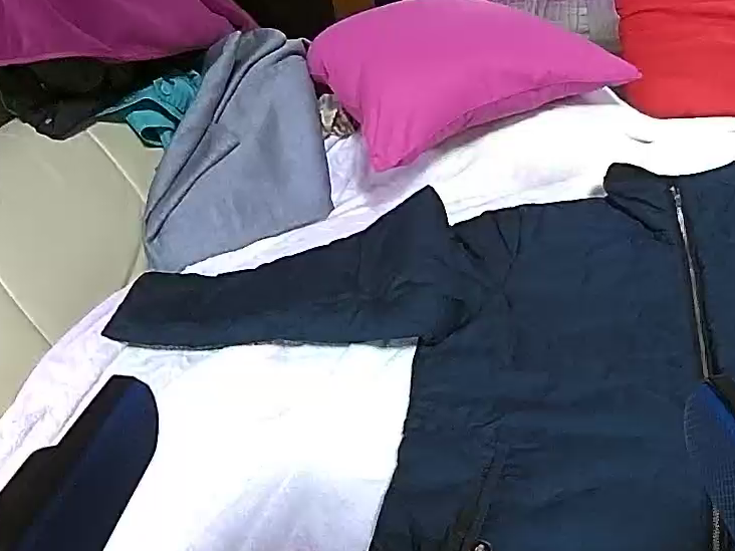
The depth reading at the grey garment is 795 mm.
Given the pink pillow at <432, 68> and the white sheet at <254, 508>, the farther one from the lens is the pink pillow.
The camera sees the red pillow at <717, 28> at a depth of 965 mm.
